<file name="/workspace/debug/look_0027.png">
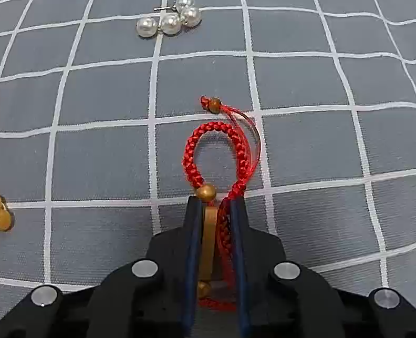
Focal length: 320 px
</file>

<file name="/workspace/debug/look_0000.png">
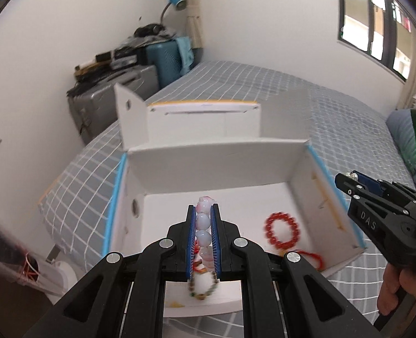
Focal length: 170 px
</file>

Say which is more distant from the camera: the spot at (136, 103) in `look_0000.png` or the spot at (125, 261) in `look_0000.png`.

spot at (136, 103) in `look_0000.png`

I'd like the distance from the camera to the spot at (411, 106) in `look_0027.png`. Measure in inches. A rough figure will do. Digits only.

6

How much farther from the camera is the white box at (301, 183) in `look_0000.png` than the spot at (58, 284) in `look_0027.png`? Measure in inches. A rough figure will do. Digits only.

8

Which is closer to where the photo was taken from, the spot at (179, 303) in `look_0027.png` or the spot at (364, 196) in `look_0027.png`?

spot at (179, 303) in `look_0027.png`

